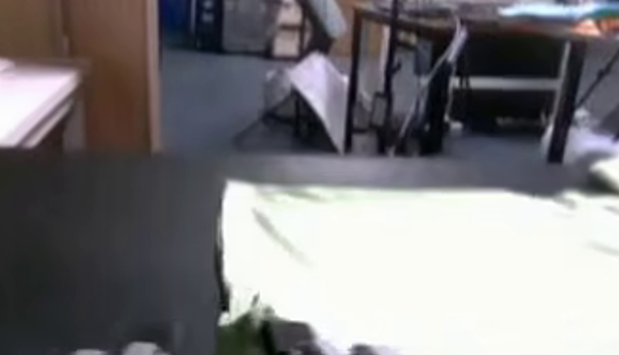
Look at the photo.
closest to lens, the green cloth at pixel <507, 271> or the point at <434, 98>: the green cloth at pixel <507, 271>
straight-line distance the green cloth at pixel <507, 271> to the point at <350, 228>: 96mm
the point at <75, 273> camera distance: 352mm
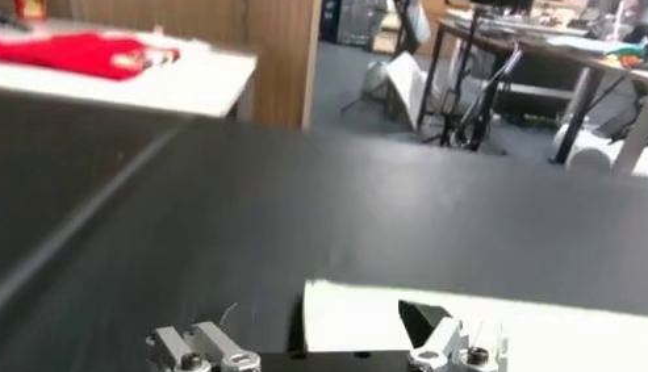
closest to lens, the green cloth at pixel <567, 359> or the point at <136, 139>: the green cloth at pixel <567, 359>
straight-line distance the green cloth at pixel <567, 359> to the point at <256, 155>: 351mm
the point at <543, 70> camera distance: 3691mm
